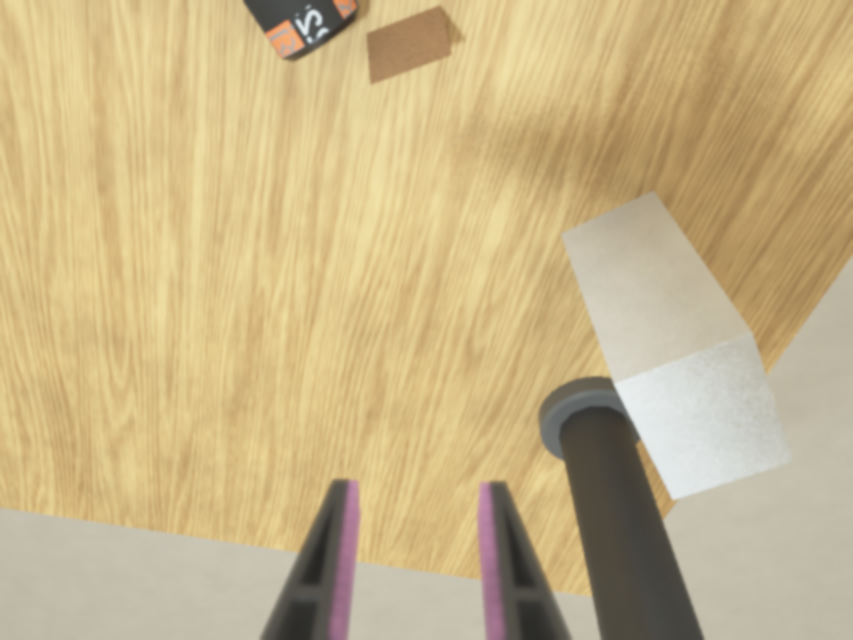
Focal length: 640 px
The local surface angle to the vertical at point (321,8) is 61°.
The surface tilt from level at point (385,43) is 72°.
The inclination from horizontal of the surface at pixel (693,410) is 0°.
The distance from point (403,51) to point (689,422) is 0.26 m.
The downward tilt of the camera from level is 55°.
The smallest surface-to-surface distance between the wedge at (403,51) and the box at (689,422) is 0.16 m.
